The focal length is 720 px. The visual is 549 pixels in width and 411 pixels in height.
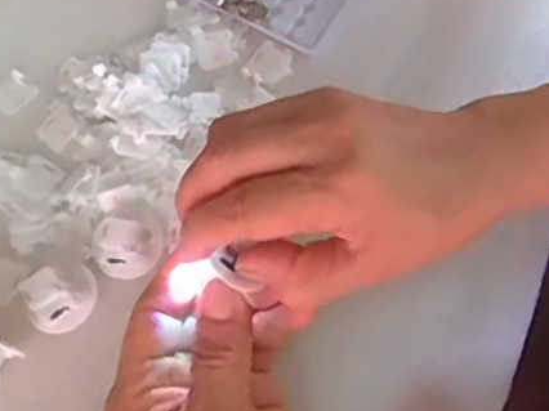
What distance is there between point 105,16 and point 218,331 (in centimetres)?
22.0

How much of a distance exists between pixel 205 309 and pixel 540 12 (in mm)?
280

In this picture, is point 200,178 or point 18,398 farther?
point 18,398

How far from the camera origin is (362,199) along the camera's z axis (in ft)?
0.804

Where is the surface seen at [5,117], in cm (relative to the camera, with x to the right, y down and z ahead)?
(-13.9, -4.8, 40.7)

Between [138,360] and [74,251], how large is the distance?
3.67 inches

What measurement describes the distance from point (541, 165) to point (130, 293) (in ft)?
0.674

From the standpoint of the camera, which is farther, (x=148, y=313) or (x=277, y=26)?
(x=277, y=26)

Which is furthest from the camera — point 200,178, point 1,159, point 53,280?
point 1,159

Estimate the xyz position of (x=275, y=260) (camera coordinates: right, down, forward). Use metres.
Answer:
(0.001, 0.020, 0.279)

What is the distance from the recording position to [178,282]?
0.306 metres

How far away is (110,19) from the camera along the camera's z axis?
1.388 feet

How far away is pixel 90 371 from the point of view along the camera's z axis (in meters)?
0.367

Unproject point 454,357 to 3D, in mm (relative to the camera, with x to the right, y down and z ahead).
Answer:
(90, 76, 363)

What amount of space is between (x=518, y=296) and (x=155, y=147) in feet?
0.661

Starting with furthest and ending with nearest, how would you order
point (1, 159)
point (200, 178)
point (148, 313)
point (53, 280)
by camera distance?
point (1, 159)
point (53, 280)
point (148, 313)
point (200, 178)

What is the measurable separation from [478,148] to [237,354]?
0.401ft

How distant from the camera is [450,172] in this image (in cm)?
26.6

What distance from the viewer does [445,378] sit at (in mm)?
360

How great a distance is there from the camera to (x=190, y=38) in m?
0.405

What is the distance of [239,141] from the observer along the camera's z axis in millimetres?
265

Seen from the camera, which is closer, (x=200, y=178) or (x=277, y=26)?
(x=200, y=178)

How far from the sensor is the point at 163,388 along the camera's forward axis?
0.295 metres
